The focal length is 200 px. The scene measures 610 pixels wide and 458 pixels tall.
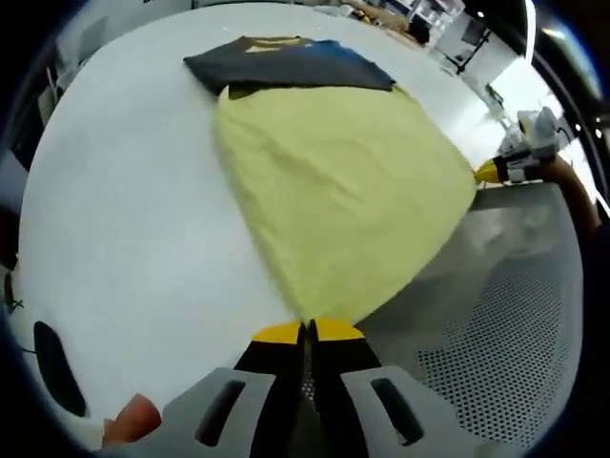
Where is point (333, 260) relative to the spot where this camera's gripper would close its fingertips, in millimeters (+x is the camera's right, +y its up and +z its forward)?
(19, 27, 19)

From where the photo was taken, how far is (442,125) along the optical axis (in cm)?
30.1

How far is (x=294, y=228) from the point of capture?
0.14m

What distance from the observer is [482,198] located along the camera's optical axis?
255 millimetres

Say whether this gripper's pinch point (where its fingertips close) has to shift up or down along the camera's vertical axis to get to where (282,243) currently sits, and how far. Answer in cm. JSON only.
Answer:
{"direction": "up", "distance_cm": 4.0}

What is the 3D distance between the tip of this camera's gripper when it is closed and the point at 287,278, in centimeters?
2.2

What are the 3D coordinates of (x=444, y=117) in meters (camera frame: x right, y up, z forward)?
(0.298, 0.243, 0.324)

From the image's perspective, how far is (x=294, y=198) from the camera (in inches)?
5.92

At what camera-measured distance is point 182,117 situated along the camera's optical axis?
15.3 cm

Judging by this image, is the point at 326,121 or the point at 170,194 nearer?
the point at 170,194

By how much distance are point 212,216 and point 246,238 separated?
30mm

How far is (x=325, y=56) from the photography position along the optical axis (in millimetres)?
257

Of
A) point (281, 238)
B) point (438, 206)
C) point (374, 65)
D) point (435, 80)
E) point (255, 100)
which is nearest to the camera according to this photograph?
point (281, 238)

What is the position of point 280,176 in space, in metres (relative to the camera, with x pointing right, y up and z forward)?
(-0.022, 0.040, 0.153)

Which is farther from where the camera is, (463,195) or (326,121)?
(463,195)

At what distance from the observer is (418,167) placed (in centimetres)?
21.3

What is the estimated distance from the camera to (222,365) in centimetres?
10.1

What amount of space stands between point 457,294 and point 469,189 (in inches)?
6.64

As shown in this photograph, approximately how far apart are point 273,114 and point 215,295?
0.16m

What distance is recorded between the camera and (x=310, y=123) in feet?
0.60

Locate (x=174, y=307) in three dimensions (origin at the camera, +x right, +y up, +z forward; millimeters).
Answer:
(-89, -53, 105)

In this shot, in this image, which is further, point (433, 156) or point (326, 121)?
point (433, 156)

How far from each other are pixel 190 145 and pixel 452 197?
30.0 cm

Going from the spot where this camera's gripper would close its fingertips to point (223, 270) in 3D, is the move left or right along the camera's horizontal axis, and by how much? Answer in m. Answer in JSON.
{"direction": "left", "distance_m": 0.054}

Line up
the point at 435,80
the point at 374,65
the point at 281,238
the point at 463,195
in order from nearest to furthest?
1. the point at 281,238
2. the point at 463,195
3. the point at 374,65
4. the point at 435,80

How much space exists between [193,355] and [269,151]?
0.16 meters

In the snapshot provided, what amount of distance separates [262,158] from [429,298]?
0.651 feet
